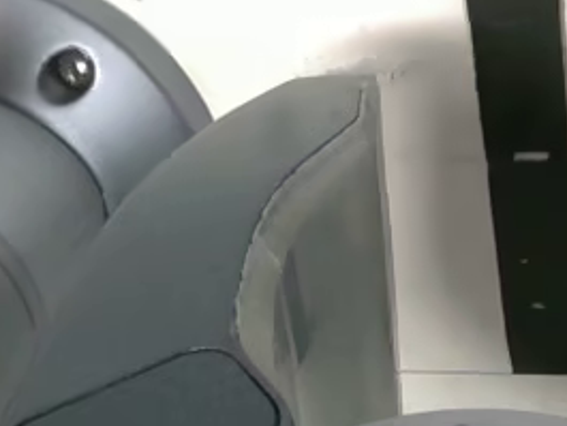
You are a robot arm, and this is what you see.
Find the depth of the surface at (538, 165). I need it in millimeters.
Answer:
It's 188 mm away.
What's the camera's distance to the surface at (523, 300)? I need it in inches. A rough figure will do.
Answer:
Its depth is about 8 in.
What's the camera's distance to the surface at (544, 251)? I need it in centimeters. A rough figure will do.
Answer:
About 20 cm.
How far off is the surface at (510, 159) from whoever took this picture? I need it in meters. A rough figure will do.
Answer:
I'd estimate 0.19 m.
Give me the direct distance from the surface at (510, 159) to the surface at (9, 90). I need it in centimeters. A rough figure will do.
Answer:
11 cm or so.
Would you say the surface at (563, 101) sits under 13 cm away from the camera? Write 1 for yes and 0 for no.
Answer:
0
